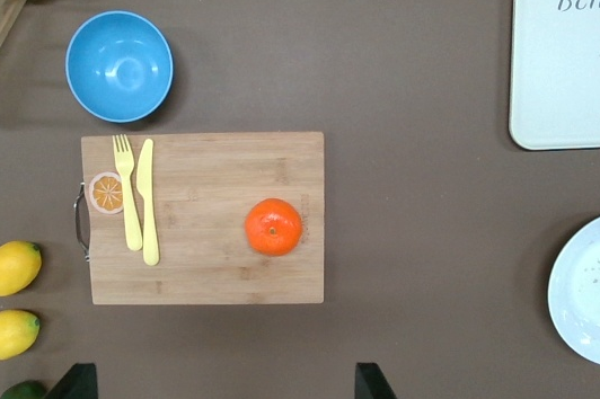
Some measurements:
the orange @ (272, 224) width across: 71 mm
distance camera to the orange @ (272, 224): 542 mm
the plate @ (581, 278) to the orange @ (272, 224) straight line: 446 mm
the plate @ (581, 278) z distance from camera: 605 mm
